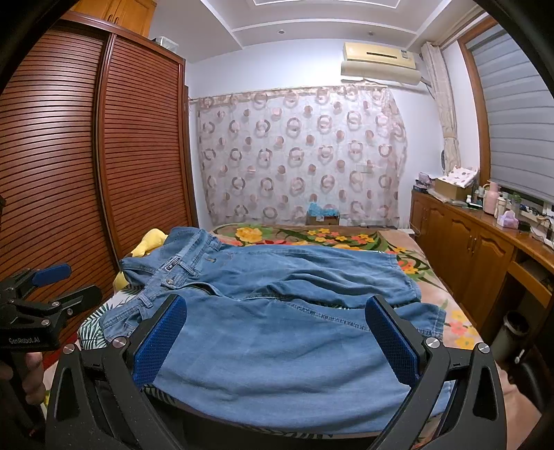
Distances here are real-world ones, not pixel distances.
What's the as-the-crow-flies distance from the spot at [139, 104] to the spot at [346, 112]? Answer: 1.719 m
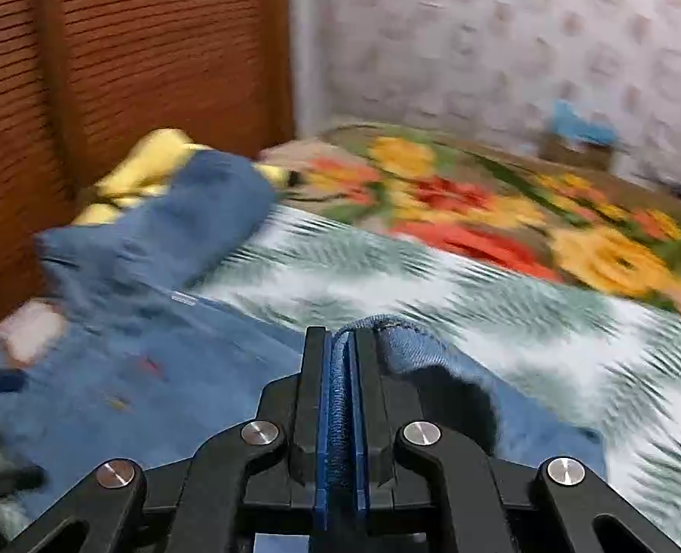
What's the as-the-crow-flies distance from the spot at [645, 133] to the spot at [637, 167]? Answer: 0.148 m
